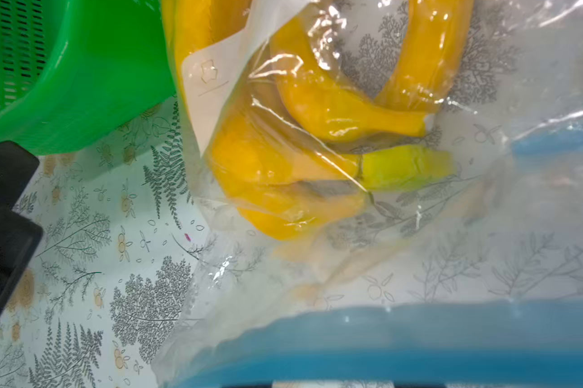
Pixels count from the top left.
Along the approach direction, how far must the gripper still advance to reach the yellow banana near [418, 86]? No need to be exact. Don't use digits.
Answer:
ninety-three millimetres
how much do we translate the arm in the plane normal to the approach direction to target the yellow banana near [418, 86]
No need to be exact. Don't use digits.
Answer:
right forty-five millimetres and up fifty-six millimetres
